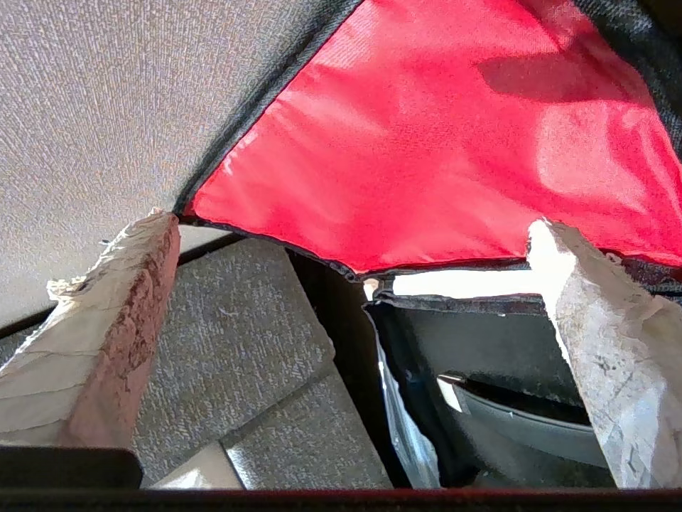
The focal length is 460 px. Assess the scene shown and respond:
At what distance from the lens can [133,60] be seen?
15.3cm

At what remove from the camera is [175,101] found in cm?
19.4

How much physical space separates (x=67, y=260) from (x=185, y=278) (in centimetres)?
28.5

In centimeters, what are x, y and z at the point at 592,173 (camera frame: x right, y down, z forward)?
(9.9, -3.3, 18.7)

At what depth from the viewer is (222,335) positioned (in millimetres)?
664

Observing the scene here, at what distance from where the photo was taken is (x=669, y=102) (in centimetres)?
14.9

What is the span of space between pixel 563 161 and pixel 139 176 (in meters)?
0.22

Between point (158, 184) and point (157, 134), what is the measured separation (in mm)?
78

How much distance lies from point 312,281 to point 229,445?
291 millimetres

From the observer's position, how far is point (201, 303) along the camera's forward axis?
0.66m

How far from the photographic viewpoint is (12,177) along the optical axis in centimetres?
19.3

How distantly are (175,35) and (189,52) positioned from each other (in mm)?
14

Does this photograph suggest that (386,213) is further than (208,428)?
No

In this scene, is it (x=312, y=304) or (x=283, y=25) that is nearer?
(x=283, y=25)

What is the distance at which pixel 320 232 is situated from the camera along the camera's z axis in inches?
13.52

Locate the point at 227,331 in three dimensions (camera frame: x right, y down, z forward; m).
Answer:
(-0.168, 0.111, 0.668)

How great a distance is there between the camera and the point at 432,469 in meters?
0.42

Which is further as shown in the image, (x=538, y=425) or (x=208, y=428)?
(x=208, y=428)

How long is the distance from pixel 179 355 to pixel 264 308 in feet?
0.46

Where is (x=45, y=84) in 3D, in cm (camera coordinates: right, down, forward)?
(-9.6, -5.6, 14.3)

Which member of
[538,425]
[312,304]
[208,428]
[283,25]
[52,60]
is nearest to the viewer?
[52,60]

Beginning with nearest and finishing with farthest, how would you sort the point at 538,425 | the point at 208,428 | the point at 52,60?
the point at 52,60 → the point at 538,425 → the point at 208,428

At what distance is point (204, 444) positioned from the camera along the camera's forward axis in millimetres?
633
